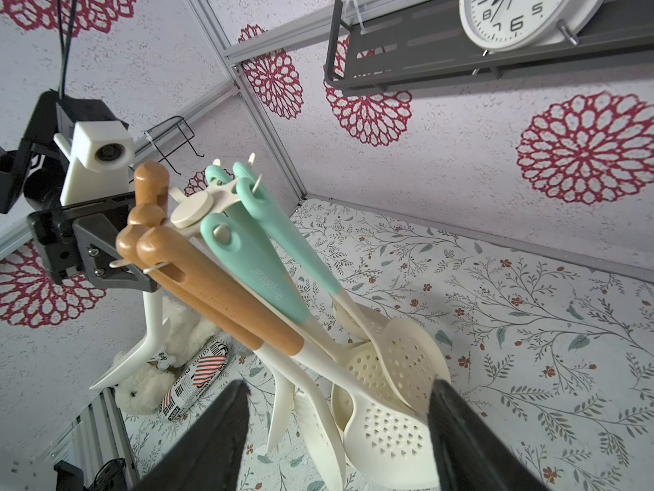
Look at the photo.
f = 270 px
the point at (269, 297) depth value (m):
0.191
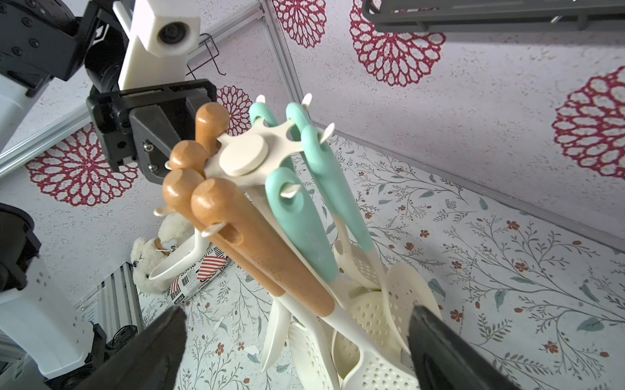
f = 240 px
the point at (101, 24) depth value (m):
0.190
